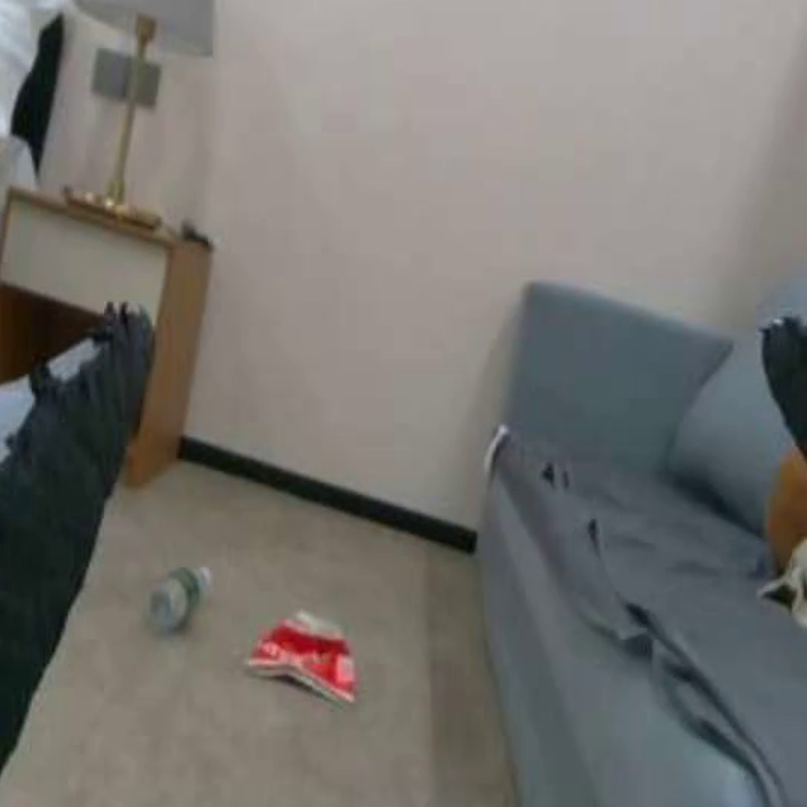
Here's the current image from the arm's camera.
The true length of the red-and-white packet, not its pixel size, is 5.9 in.
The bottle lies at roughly 45.8 in from the camera.
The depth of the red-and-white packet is 45.9 in.
